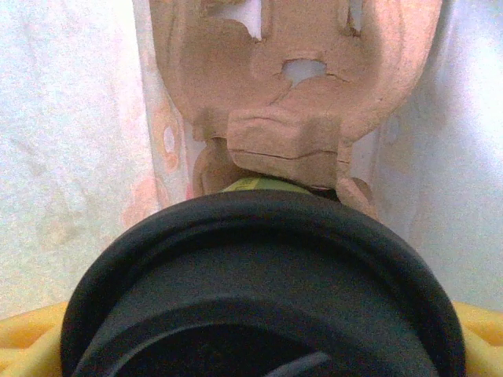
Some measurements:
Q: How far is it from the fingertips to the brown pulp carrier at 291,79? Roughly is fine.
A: About 0.11 metres
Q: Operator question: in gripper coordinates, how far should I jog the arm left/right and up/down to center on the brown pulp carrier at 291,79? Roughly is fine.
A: Right 0.02 metres, up 0.06 metres
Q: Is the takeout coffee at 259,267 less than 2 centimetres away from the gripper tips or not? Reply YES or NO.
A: NO
